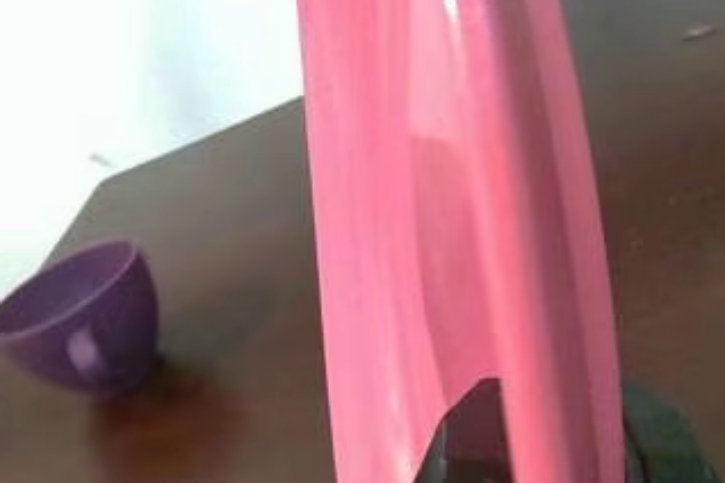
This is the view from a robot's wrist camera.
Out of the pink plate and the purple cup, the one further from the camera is the purple cup.
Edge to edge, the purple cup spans 7.6 cm.
